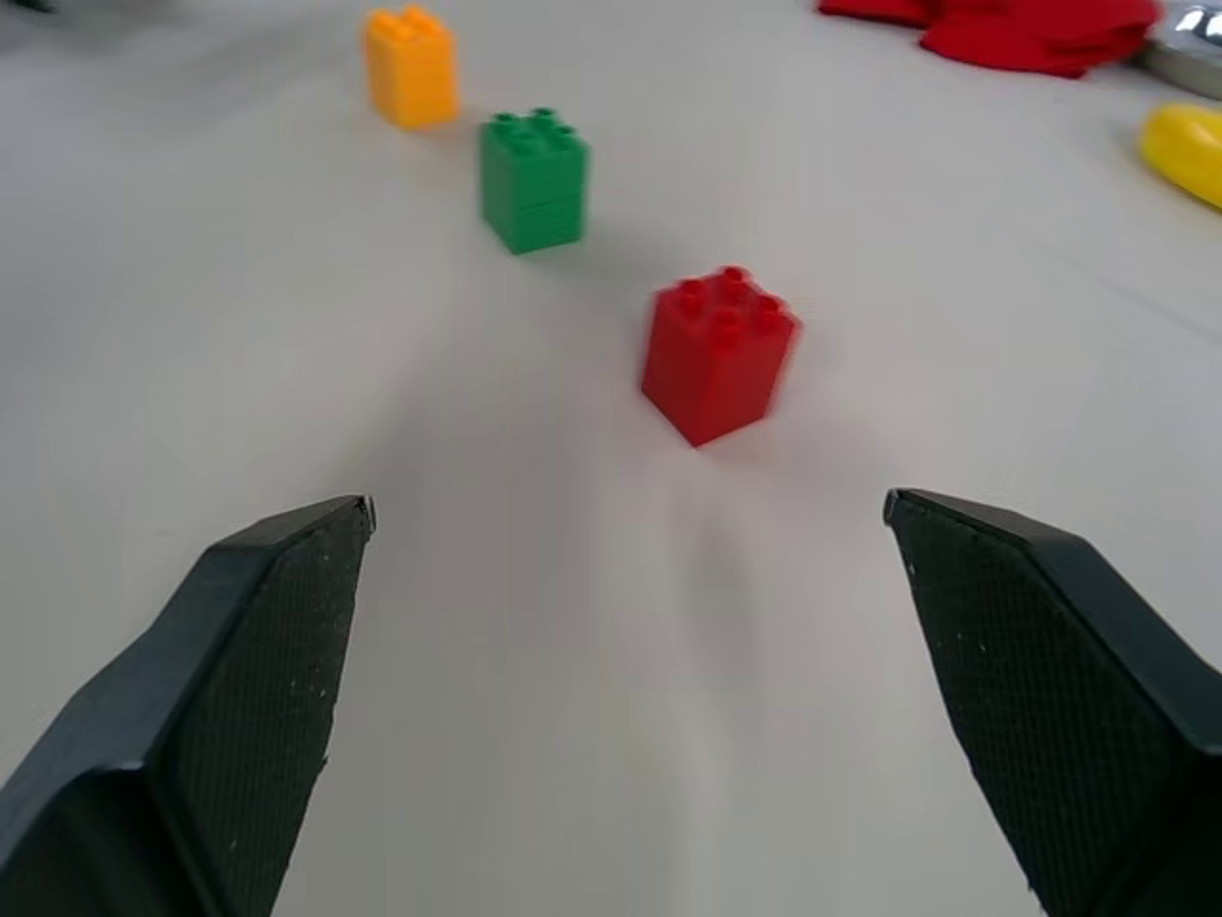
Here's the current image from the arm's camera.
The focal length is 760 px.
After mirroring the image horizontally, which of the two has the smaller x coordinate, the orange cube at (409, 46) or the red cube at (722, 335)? The red cube
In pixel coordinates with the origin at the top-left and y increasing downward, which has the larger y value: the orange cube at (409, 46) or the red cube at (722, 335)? The red cube
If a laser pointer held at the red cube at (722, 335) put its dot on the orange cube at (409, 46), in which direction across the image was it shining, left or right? Left
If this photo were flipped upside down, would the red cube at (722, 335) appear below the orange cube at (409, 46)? No
